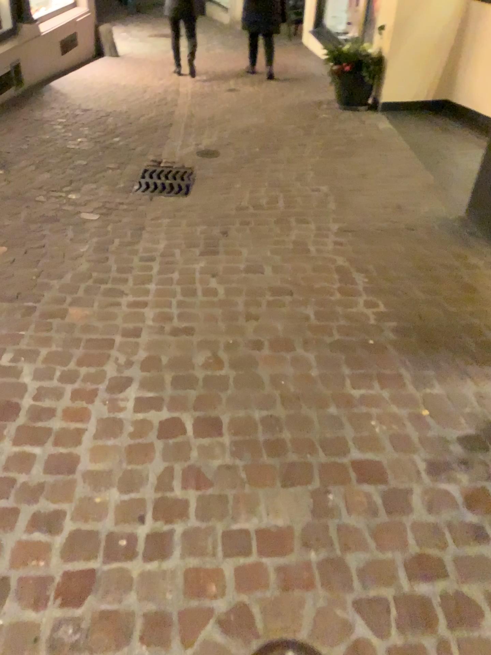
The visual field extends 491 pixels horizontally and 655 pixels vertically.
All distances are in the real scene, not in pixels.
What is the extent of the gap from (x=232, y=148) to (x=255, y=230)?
170cm

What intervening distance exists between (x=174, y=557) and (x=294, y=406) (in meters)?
0.67

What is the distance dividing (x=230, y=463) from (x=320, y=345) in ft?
2.34

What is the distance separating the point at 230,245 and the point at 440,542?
191cm

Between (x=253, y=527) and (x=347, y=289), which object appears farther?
(x=347, y=289)

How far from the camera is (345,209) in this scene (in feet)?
11.1

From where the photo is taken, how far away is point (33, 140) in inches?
173

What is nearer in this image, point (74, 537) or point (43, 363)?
point (74, 537)

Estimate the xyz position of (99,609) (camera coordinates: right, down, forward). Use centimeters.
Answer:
(-33, 66, 123)

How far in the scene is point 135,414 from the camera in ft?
5.87

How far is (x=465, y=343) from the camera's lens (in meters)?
2.17

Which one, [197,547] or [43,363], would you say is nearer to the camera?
[197,547]

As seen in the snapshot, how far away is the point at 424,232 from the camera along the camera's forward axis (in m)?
3.10

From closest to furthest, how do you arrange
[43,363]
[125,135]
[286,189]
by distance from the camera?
[43,363] → [286,189] → [125,135]

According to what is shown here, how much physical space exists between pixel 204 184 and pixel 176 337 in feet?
6.24

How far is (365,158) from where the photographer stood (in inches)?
171

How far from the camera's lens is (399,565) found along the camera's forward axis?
134 cm

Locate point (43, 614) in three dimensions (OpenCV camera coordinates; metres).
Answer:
(-0.46, 0.67, 1.22)

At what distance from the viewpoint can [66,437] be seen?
66.4 inches

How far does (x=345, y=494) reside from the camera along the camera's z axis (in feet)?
5.00

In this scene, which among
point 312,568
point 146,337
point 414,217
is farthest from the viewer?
point 414,217

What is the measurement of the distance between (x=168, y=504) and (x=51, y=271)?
1.51m

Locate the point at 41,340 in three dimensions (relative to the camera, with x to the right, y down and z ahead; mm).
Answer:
(-802, 78, 2109)
